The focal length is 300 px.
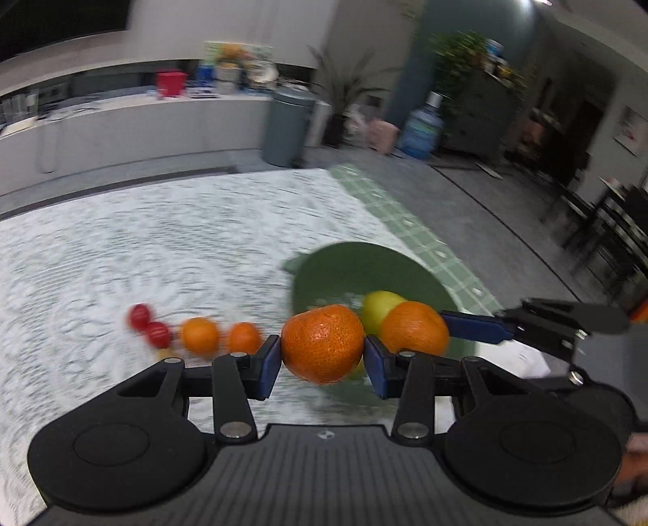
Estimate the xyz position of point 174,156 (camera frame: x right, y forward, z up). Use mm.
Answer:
(-795, 1377, 603)

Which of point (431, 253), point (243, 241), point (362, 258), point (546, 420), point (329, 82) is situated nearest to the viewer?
point (546, 420)

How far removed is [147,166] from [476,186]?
7.995ft

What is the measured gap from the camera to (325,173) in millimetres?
664

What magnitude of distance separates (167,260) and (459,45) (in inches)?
108.56

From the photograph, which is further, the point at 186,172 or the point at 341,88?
the point at 341,88

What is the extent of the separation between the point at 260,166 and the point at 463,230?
1184mm

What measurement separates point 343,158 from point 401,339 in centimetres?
185.4

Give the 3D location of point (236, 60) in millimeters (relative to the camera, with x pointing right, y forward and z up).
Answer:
(-494, 1334, 1166)

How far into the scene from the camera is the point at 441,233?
4.948 ft

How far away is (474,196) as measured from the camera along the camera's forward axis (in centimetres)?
211.2

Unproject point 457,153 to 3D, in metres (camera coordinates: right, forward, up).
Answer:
(1.408, 2.842, 1.254)

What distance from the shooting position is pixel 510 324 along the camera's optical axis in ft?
0.56

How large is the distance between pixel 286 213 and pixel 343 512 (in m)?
0.50

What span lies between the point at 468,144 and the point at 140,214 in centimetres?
310.5

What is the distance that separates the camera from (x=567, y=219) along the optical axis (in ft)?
8.29

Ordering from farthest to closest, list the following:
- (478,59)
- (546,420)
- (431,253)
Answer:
(478,59) > (431,253) > (546,420)

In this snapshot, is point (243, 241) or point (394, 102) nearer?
point (243, 241)

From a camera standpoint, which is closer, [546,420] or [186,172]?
[546,420]

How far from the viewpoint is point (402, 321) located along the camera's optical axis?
18.9 centimetres

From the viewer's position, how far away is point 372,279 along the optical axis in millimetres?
384

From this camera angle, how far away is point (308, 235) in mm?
482

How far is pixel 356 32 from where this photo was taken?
1.58 metres
